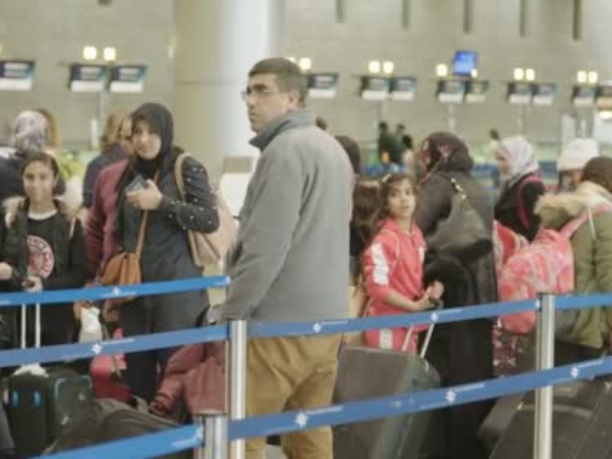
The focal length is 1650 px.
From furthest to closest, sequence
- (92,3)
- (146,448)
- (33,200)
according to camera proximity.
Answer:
1. (92,3)
2. (33,200)
3. (146,448)

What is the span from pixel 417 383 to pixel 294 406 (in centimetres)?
132

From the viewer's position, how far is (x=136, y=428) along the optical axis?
16.6ft

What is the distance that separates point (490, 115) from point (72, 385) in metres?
36.1

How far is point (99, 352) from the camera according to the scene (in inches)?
225

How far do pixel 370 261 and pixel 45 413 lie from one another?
176cm

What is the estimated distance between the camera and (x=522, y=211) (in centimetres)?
927

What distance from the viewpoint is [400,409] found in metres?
5.10

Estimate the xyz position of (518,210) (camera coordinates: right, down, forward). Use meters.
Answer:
(1.19, -0.11, 9.29)

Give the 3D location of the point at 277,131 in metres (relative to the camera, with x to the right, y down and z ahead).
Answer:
(-0.10, -0.34, 5.75)

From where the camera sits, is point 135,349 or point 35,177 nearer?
point 135,349

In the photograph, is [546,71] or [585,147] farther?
[546,71]

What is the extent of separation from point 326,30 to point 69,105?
727 cm

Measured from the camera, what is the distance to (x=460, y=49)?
41.6 metres

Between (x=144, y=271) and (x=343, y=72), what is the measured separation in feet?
102

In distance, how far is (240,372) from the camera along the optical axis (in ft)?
17.9

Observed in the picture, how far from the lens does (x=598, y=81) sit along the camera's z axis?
1802 inches

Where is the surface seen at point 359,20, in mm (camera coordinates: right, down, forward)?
(1239, -4873, 38651)

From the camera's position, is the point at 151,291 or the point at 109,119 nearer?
the point at 151,291

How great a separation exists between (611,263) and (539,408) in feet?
6.88

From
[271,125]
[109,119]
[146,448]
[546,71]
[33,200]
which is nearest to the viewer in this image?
[146,448]

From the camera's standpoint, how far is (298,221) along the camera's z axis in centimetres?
570

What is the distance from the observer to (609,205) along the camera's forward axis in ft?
26.3
